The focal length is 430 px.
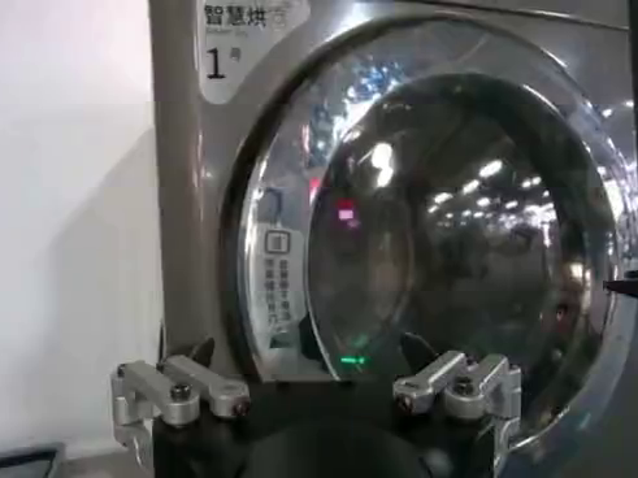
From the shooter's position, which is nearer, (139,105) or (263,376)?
(263,376)

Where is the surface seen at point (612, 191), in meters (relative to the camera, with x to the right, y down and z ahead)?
(0.375, -0.061, 0.571)

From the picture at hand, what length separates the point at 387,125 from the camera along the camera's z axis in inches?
20.46

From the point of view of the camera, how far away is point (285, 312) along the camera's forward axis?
1.439ft

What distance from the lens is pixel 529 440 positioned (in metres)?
0.507

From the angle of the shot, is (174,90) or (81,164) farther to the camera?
(81,164)

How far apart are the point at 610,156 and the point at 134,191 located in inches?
36.22

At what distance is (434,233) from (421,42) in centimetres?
23.1

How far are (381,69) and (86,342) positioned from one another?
84.7 cm

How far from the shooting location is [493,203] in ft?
1.903

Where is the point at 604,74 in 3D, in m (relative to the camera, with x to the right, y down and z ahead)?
(0.391, -0.226, 0.614)

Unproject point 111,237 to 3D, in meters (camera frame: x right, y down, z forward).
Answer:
(-0.486, -0.005, 0.970)

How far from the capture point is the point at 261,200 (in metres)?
0.440

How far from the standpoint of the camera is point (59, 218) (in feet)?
3.035

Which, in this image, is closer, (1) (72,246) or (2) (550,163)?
(2) (550,163)

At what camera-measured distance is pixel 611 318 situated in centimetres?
55.6

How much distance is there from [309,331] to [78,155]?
800 millimetres

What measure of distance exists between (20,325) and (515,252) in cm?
95.9

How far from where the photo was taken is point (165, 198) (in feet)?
1.419

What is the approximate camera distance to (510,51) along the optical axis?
549mm

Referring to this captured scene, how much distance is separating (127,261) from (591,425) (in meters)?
0.916
